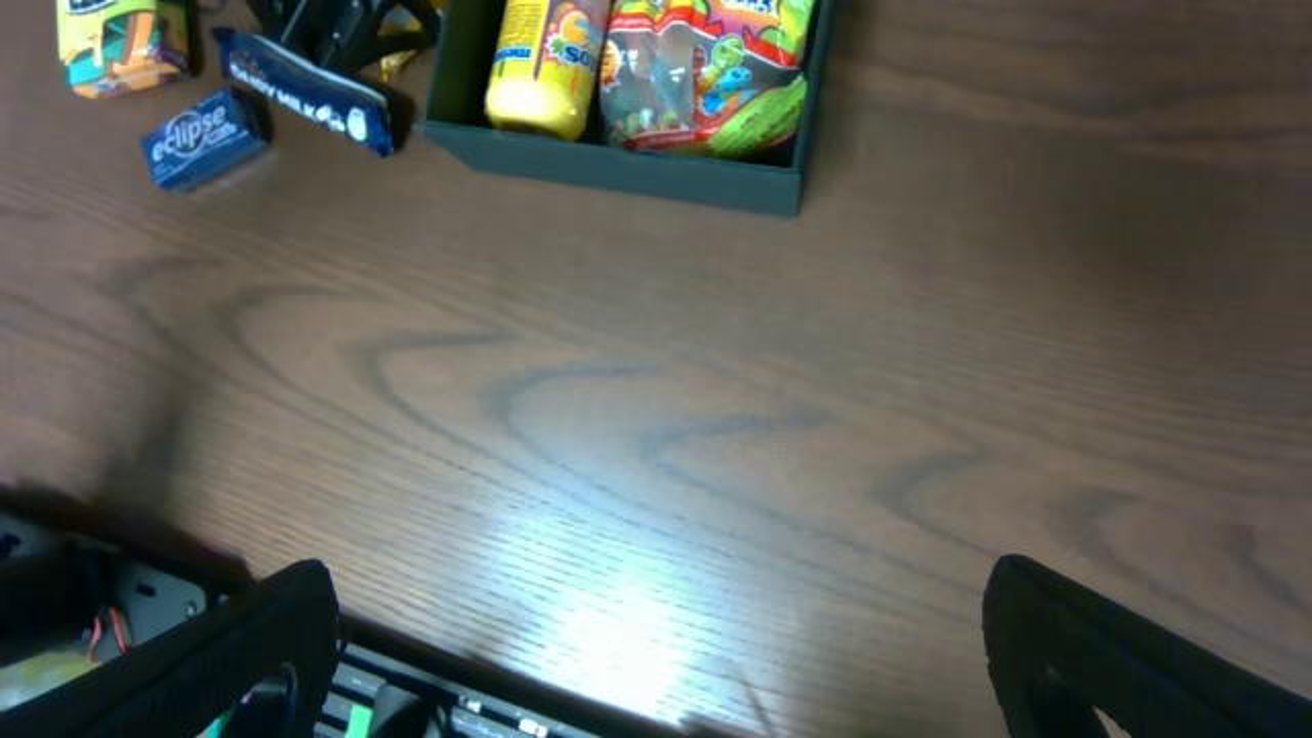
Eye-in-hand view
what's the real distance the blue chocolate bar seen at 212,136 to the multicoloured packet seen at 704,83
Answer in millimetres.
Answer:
325 mm
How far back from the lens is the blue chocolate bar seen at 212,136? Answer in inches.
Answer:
17.0 in
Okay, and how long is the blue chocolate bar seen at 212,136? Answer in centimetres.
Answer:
8.1 cm
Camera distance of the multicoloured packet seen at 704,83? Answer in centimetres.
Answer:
35.9 cm
